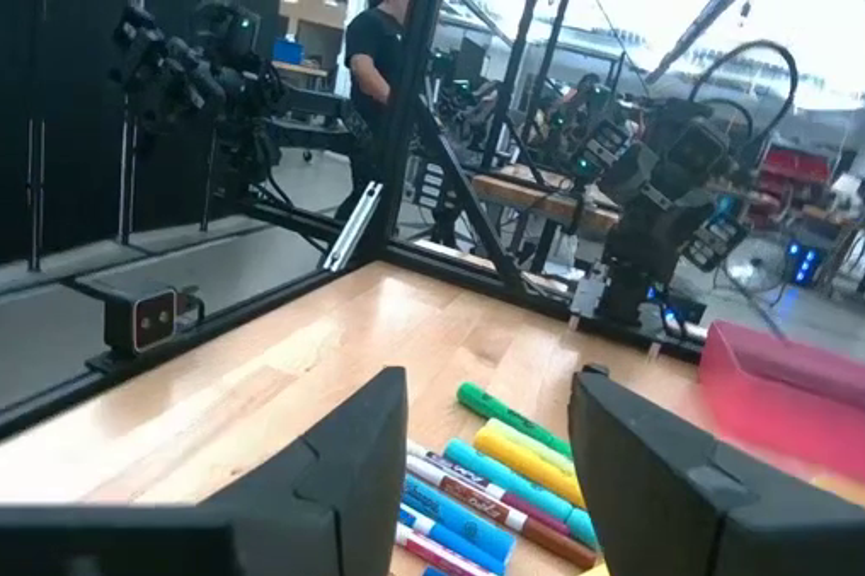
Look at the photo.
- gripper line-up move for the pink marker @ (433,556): 1.0 centimetres left, then 18.8 centimetres down
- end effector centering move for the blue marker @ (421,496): 1.8 centimetres left, then 18.3 centimetres down
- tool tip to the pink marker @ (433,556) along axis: 14.9 centimetres
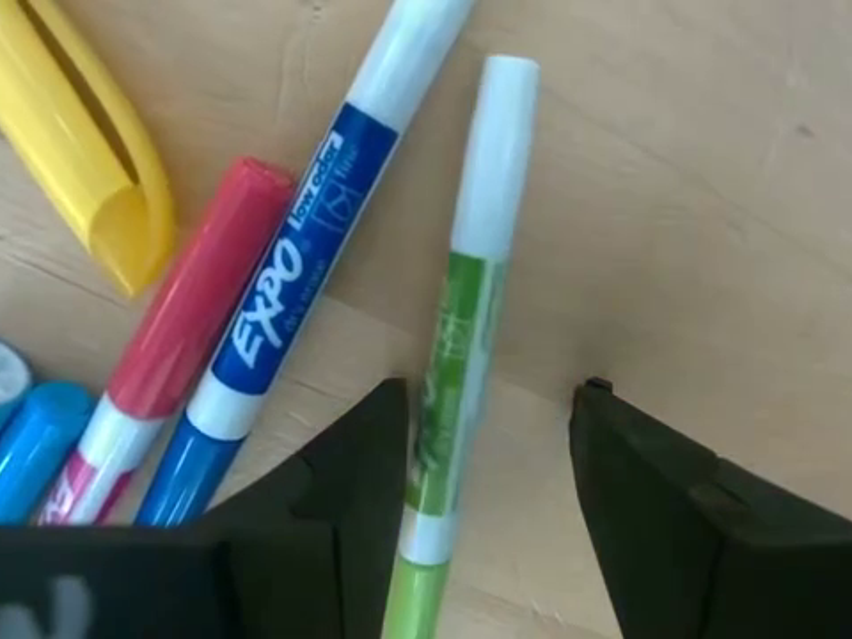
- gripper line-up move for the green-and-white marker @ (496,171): 0.2 centimetres left, then 4.6 centimetres up
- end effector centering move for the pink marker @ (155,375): 6.0 centimetres left, then 1.3 centimetres up
